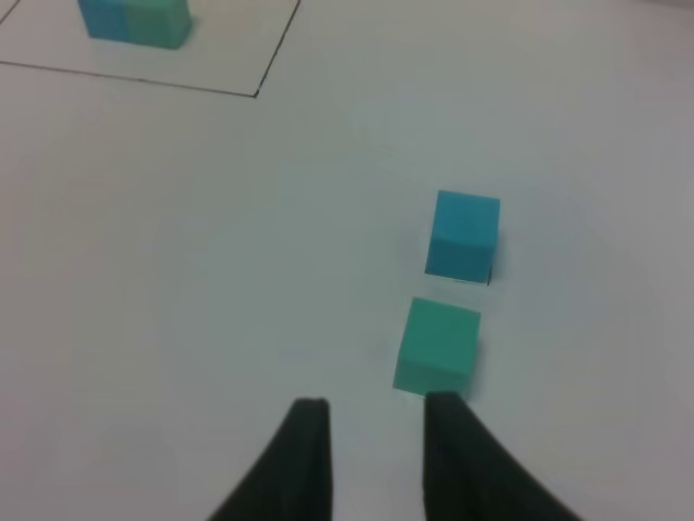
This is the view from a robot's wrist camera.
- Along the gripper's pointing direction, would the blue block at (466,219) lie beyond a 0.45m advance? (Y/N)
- N
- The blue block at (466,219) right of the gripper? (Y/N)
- Y
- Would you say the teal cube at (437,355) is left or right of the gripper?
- right
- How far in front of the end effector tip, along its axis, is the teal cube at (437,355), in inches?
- about 7.8in
